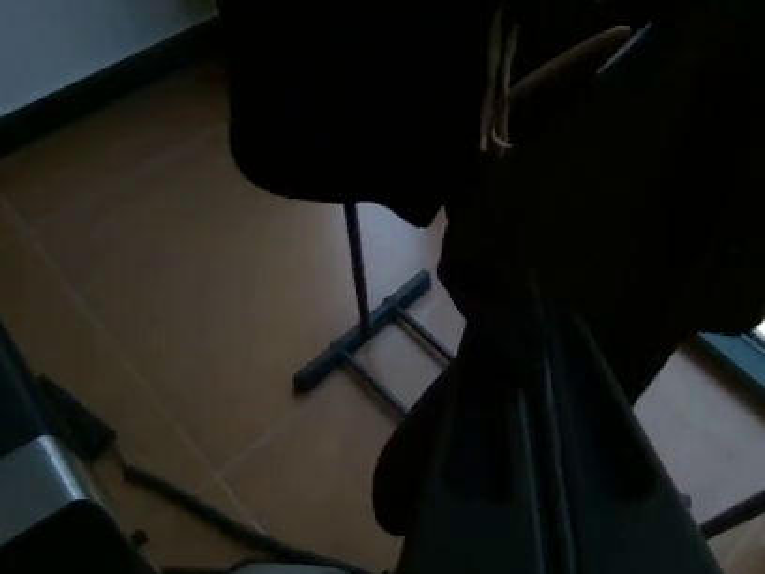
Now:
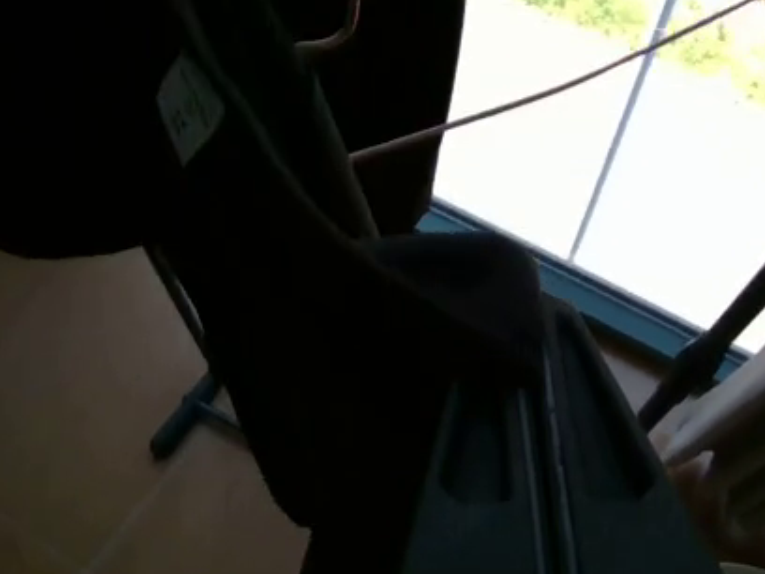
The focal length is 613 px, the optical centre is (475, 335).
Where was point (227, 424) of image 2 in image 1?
[364, 377]
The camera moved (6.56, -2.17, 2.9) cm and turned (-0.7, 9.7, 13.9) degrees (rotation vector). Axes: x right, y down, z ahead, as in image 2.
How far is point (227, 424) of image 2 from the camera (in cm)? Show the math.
Same point in image 1: (364, 377)
Lens distortion: small
Without the rotation = (364, 377) rotated by (0.7, -9.7, -13.9) degrees = (267, 411)
Shift in x = 267 − 227 = 40 px
Pixels from centre = 267 − 475 = -208 px
Depth = (focal length × move right − pixels from centre × move ahead) / shift = (613 × 6.56 − (-208) × 2.9) / 40 = (4021.28 − (-603.2)) / 40 = 4624.48 / 40 = 115.6 cm
